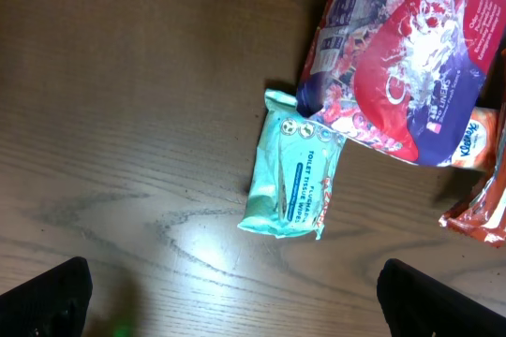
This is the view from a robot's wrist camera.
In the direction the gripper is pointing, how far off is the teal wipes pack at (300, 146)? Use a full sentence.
The forward distance from the fingertips along the tool axis to the teal wipes pack at (300, 146) is 159 mm.
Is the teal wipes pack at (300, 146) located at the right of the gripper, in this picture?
yes
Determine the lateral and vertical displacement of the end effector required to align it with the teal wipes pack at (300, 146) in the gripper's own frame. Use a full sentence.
The sideways and vertical offset from the gripper's axis to the teal wipes pack at (300, 146) is 55 mm to the right and 20 mm down.
